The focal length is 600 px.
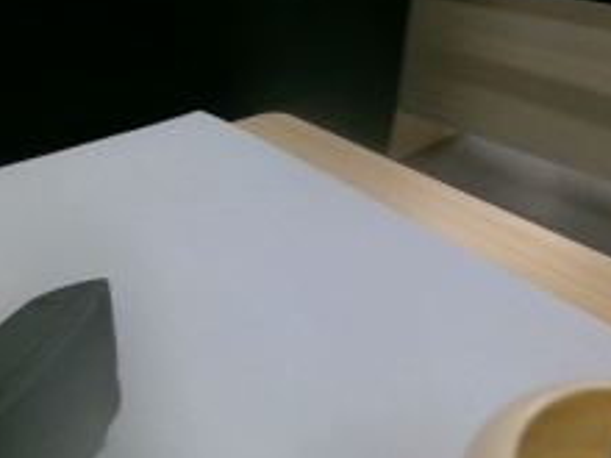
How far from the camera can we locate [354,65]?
1.283 m

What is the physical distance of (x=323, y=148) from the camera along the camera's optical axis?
0.626 metres

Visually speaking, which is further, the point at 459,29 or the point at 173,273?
the point at 459,29

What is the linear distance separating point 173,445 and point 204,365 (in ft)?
0.181

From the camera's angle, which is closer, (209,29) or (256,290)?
(256,290)

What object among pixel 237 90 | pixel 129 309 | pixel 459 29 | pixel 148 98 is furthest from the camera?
pixel 459 29

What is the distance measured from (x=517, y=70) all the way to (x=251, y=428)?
143.1 cm

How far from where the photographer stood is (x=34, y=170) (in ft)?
1.766

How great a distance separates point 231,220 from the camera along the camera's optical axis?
45.9 centimetres

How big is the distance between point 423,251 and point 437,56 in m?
1.383

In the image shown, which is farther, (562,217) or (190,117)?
(562,217)

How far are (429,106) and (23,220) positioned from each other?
1.461 metres

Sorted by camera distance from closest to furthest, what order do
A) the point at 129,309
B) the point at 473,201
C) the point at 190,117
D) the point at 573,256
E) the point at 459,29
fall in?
the point at 129,309, the point at 573,256, the point at 473,201, the point at 190,117, the point at 459,29

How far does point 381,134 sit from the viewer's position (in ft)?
4.736

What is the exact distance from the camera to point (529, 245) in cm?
46.2

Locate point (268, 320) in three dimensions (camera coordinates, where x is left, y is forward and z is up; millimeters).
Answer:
(22, 359, -55)

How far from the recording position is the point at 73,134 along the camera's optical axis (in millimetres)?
882

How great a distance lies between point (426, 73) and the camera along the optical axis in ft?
5.675

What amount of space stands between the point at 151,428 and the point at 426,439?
0.133 m

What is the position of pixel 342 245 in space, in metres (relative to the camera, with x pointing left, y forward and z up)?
(-0.027, 0.428, -0.012)

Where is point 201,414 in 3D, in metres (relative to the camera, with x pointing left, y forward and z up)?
(0.052, 0.296, -0.093)

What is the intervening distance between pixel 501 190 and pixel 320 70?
0.890 meters

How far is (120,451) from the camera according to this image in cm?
27.8
